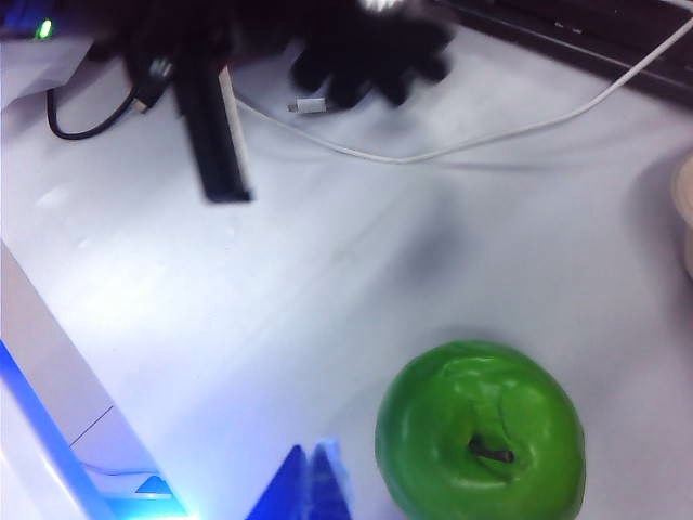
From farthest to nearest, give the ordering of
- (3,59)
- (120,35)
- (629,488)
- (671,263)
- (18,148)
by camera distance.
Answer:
(18,148) > (3,59) > (671,263) > (629,488) > (120,35)

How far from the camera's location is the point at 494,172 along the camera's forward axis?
0.282 metres

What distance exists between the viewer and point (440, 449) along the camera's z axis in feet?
0.585

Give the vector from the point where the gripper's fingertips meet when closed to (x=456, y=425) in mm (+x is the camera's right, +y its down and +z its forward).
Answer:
(47, 24, 85)

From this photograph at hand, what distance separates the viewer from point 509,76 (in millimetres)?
301

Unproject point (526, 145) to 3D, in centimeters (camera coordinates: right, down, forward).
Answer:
(10.0, -6.5, 28.4)

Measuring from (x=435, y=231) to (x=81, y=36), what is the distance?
18.9 centimetres

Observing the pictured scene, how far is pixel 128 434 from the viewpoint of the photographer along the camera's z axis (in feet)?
0.884

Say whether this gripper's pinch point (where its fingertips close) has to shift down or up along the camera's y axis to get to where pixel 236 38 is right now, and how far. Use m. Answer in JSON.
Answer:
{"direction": "up", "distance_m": 0.109}

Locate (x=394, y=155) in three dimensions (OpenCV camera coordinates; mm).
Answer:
(25, -62, 298)

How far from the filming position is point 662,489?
0.709ft

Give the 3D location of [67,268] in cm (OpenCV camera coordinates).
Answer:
(-18.0, 0.6, 31.3)

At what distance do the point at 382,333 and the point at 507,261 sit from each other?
7.7 cm

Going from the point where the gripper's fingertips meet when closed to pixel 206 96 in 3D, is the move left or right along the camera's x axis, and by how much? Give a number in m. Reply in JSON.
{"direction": "left", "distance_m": 0.041}

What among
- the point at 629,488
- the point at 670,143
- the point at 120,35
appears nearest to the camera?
the point at 120,35

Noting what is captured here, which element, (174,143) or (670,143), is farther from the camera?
(174,143)

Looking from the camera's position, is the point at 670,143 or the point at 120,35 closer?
the point at 120,35

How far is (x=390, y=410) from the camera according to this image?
19.4 centimetres

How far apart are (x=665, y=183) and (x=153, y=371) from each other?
29.7cm

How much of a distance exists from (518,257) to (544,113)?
0.298 ft

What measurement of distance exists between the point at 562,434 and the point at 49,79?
1.215ft

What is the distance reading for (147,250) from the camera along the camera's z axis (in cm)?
30.6

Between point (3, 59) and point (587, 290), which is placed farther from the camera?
point (3, 59)

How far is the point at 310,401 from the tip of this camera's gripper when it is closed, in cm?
16.7

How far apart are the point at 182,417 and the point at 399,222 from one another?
16.0 cm

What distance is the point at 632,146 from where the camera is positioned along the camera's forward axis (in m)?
0.271

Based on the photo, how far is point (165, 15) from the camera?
0.491 feet
